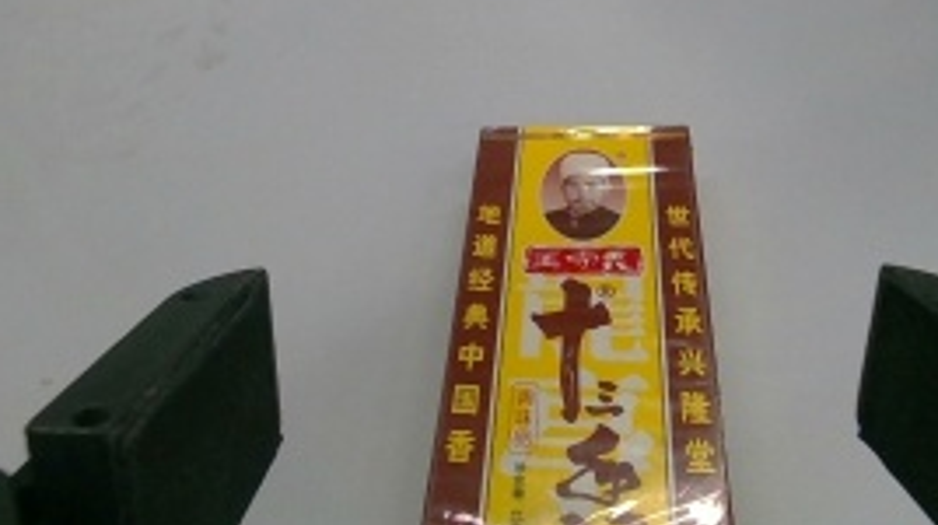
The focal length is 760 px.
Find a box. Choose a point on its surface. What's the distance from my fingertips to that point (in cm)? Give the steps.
Where the fingertips would meet: at (552, 316), depth ≈ 11.4 cm
Box: at (575, 495), depth ≈ 14.7 cm
Ahead = object depth − fingertip depth = 14.7 − 11.4 = 3.3 cm
Right of the fingertips ≈ 0.7 cm
Down from the fingertips ≈ 3.7 cm
Straight-line distance = √(ahead² + right² + down²) = √(3.3² + 0.7² + 3.7²) = 5.0 cm
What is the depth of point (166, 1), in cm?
32.8
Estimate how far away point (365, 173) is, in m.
0.246
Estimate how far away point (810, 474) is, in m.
0.169
